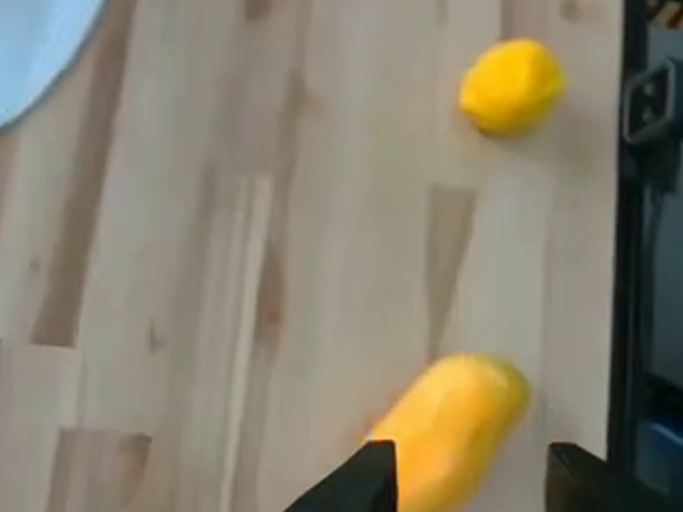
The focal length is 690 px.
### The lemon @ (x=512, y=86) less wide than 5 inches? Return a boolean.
True

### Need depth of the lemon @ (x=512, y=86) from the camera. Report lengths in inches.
15.8 inches.

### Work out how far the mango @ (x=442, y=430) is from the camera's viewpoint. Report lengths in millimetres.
345 millimetres.

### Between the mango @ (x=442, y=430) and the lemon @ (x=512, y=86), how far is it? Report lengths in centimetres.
20.8 centimetres.

